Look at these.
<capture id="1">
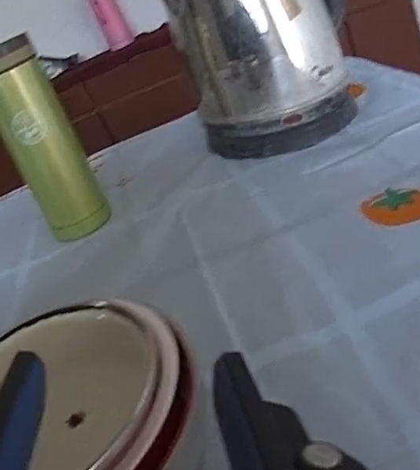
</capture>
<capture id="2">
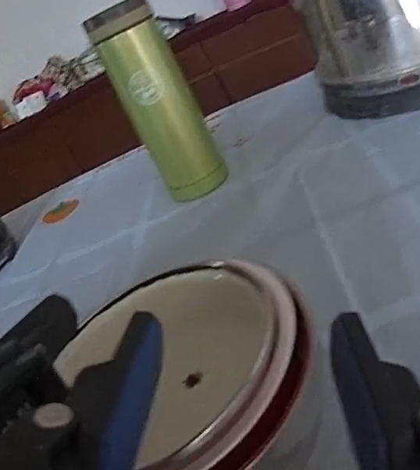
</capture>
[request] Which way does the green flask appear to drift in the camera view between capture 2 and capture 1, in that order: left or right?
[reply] Left
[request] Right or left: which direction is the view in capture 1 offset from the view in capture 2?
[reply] Right
